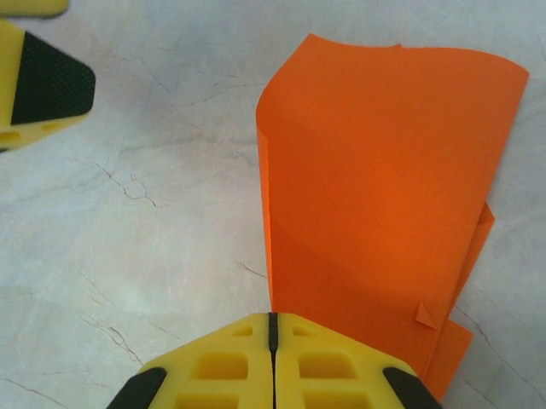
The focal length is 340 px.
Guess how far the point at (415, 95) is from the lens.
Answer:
The depth is 13.6 cm.
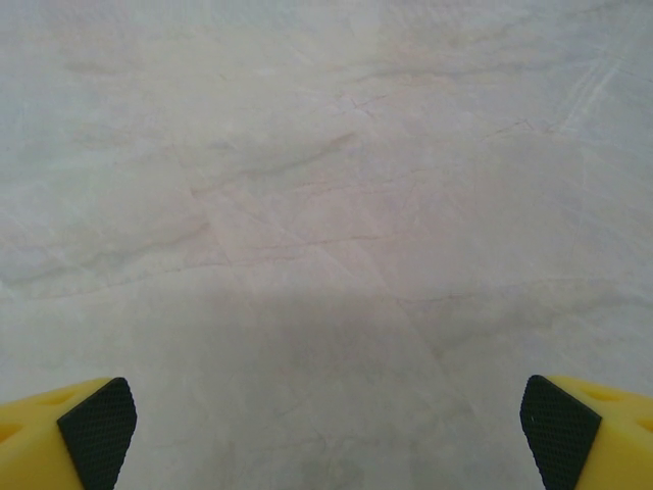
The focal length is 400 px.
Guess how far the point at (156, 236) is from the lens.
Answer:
The depth is 19.1 cm.
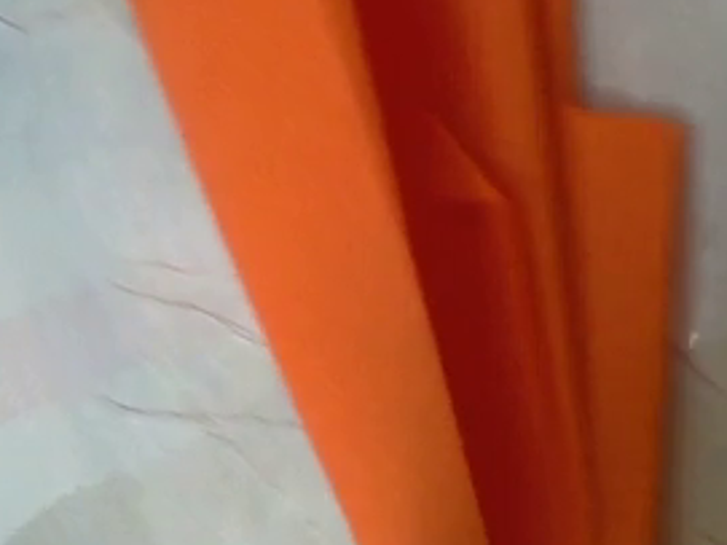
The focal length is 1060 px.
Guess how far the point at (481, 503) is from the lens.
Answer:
The depth is 7.7 cm.
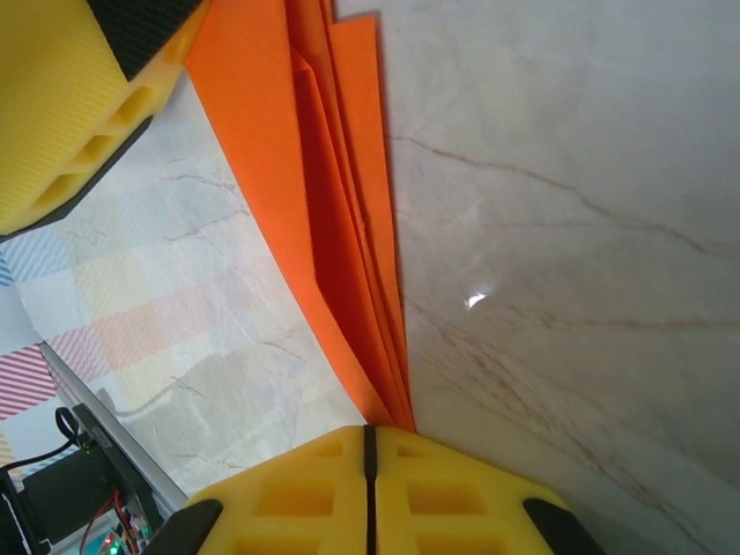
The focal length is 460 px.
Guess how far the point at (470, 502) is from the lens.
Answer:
The depth is 6.7 cm.
